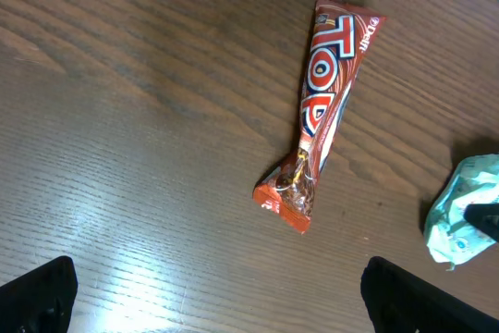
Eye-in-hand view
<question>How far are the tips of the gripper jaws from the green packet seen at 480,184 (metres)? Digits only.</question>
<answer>0.302</answer>
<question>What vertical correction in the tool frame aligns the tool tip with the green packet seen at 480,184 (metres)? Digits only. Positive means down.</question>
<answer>0.063</answer>
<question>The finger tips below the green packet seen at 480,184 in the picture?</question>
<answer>yes</answer>
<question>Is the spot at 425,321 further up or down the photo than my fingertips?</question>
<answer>down</answer>
